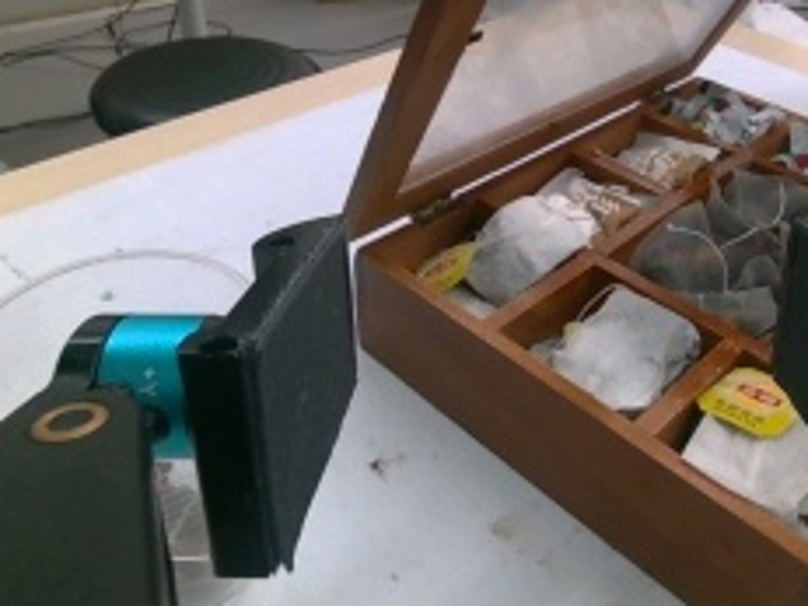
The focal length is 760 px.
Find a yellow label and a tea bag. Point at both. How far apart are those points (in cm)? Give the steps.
Yellow label: pixel (743, 401), depth ≈ 24.1 cm
Tea bag: pixel (631, 345), depth ≈ 25.9 cm
Difference across the image ≈ 3.6 cm
Depth difference = 25.9 - 24.1 = 1.8 cm
Distance = √(difference across the image² + depth difference²) = √(3.6² + 1.8²) = 4.0 cm
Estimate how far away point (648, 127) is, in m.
0.405
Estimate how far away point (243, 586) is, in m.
0.234
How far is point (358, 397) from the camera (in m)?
0.301
